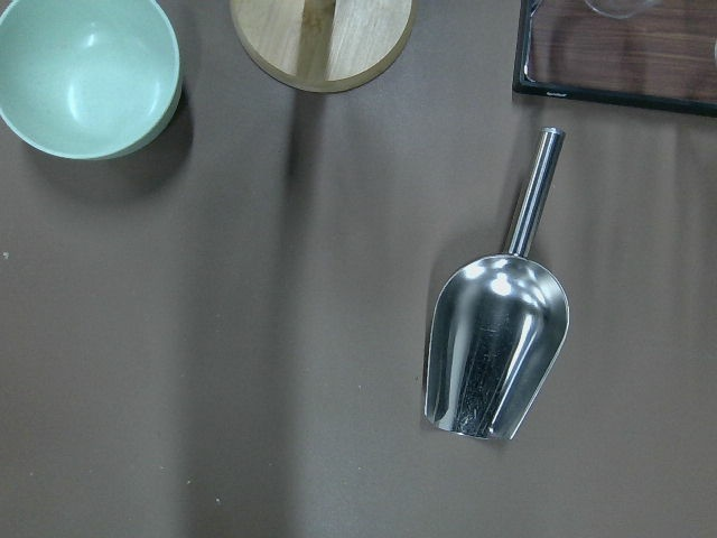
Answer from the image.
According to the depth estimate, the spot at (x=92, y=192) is 41.3 cm from the camera.
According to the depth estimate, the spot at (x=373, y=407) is 41.0 cm from the camera.
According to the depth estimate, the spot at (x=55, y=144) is 37.6 cm from the camera.
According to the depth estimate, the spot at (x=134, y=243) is 41.2 cm from the camera.
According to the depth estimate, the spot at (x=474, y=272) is 37.5 cm from the camera.
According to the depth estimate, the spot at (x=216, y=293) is 41.1 cm from the camera.
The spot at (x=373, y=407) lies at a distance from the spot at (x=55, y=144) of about 30.9 cm.
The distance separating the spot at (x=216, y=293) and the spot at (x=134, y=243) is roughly 7.6 cm.
